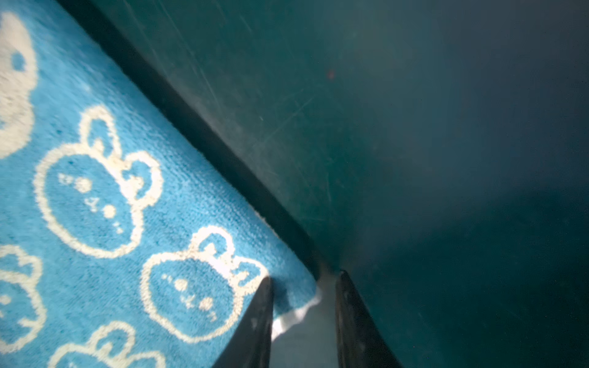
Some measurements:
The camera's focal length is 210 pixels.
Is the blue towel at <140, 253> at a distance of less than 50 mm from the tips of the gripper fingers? No.
